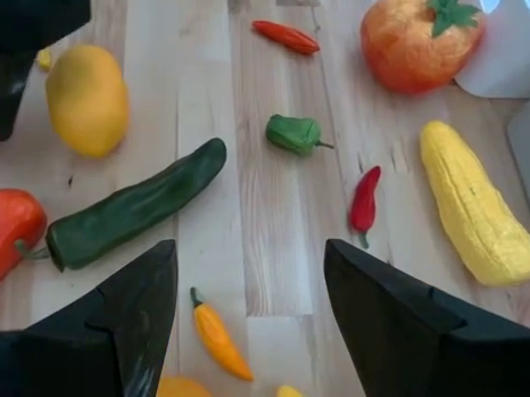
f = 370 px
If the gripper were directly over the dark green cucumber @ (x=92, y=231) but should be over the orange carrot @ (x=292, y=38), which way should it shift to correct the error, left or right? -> Right.
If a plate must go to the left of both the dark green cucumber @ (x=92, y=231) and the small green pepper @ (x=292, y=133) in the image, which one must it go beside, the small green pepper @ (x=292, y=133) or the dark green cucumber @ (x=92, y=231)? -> The dark green cucumber.
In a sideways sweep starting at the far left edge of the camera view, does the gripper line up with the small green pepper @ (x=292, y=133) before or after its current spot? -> After.
